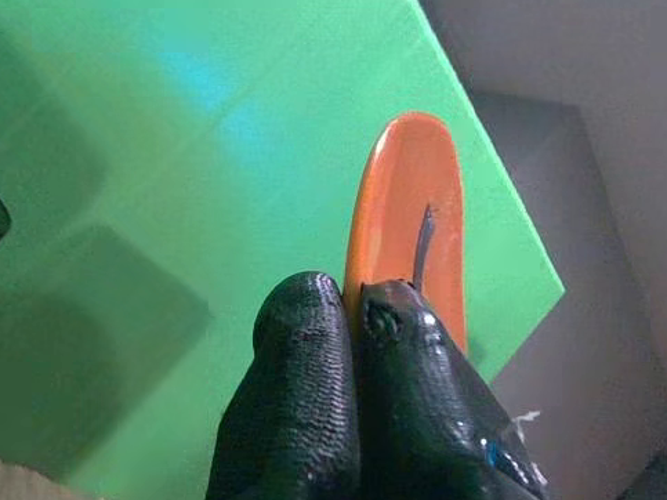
The range from the camera to the spot at pixel (275, 239) is 45.4 cm.
As for the spot at pixel (293, 347) and the spot at pixel (242, 113), the farther away is the spot at pixel (242, 113).
Measured from the camera, the spot at pixel (131, 305) is 40.7 cm away.
The photo places the spot at pixel (7, 312) at a depth of 35.8 cm.
The spot at pixel (242, 113) lies at a distance from the spot at pixel (315, 322) of about 35.2 cm.
The spot at pixel (315, 322) lies at roughly 7.2 cm from the camera.
The segment joining the spot at pixel (7, 312) and the spot at pixel (275, 239) has a length of 19.9 cm.
